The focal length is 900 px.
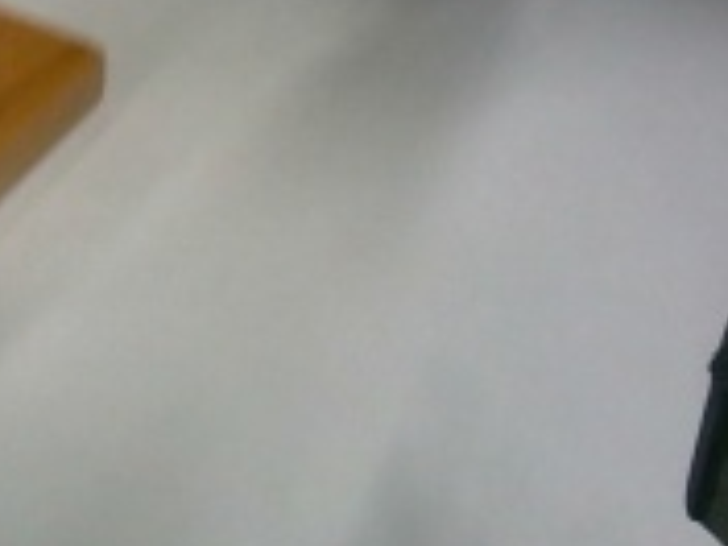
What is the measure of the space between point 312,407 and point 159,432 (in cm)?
3.0

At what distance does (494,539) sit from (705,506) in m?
0.072

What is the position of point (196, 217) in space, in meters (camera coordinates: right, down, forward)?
(-0.038, -0.013, 0.200)

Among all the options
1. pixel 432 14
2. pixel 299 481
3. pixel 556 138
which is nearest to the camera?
pixel 299 481

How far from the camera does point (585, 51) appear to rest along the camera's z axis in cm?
28.3

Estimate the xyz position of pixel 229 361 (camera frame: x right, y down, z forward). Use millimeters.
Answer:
(-26, 17, 174)

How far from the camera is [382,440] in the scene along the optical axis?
17.0 cm

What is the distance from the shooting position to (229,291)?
0.187 meters

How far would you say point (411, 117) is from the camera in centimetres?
24.3

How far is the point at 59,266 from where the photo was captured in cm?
18.0

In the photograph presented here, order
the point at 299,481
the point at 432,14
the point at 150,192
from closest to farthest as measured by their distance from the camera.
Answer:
the point at 299,481 → the point at 150,192 → the point at 432,14

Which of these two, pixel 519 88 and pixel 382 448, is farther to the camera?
pixel 519 88

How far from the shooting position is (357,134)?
0.766 feet

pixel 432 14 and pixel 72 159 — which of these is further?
pixel 432 14

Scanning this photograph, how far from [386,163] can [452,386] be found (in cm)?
6.7

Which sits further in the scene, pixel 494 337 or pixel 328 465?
pixel 494 337

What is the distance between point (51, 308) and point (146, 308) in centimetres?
1.9

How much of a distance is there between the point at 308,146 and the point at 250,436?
0.087 meters

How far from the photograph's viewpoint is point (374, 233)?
0.686ft

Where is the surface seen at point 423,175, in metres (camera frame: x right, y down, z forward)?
(0.013, -0.023, 0.227)

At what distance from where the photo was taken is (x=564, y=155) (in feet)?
0.804

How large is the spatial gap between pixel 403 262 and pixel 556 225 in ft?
0.137

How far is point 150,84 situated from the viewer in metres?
0.229
